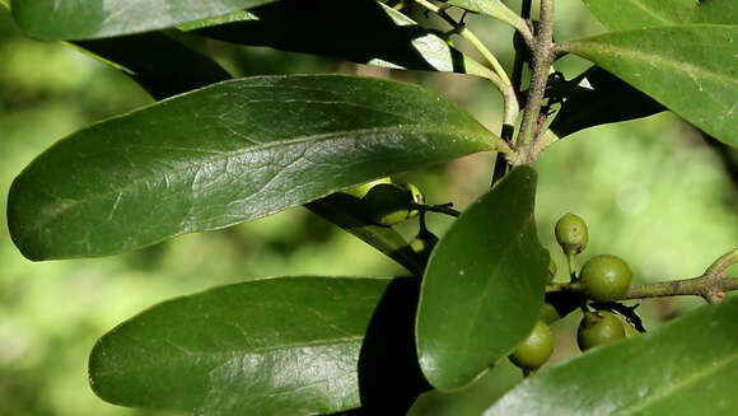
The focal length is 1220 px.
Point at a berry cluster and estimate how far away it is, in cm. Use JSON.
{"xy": [585, 298], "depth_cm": 18.3}
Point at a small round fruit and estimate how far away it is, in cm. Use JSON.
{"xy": [606, 277], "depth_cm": 17.8}
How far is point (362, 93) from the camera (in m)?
0.17
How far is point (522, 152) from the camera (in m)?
0.18
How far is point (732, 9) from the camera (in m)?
0.19
